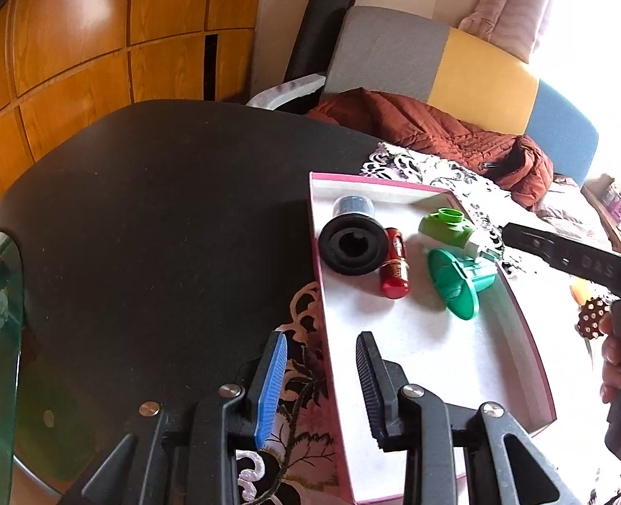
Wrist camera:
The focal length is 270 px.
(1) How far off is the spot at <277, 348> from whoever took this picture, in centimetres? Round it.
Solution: approx. 10 cm
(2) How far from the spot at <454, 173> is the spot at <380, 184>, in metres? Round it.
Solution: approx. 0.19 m
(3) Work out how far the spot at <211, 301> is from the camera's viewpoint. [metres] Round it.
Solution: approx. 0.21 m
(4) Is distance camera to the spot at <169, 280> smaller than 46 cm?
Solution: yes
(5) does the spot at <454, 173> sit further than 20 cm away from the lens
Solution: yes
